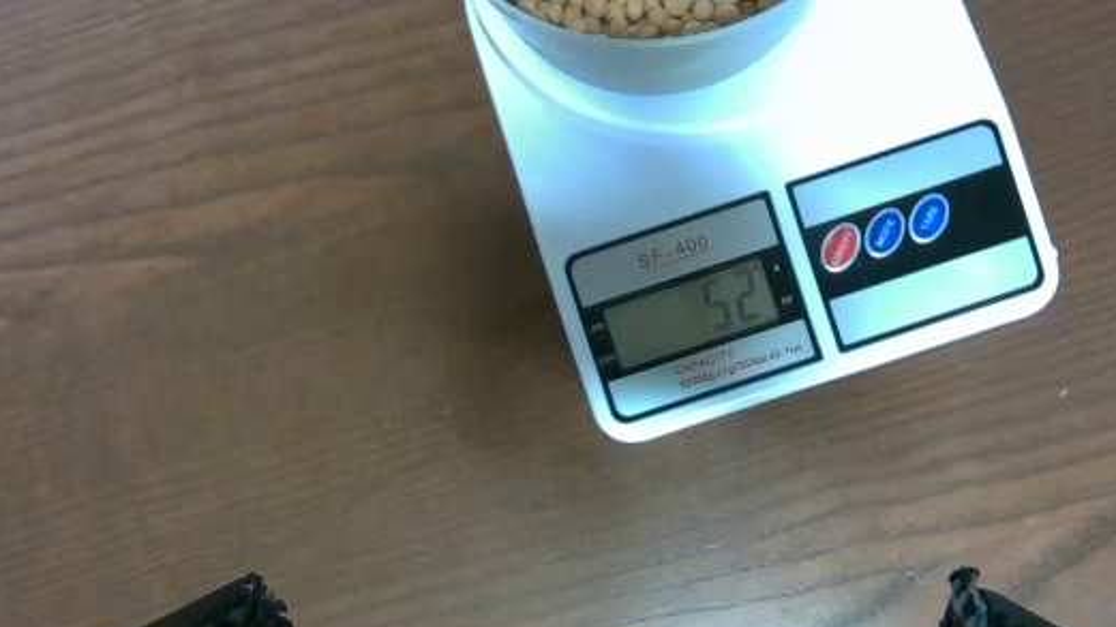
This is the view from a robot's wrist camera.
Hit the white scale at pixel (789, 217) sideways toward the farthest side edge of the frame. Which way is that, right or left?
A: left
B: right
A: left
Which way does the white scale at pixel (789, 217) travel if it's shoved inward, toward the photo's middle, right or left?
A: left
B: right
A: left
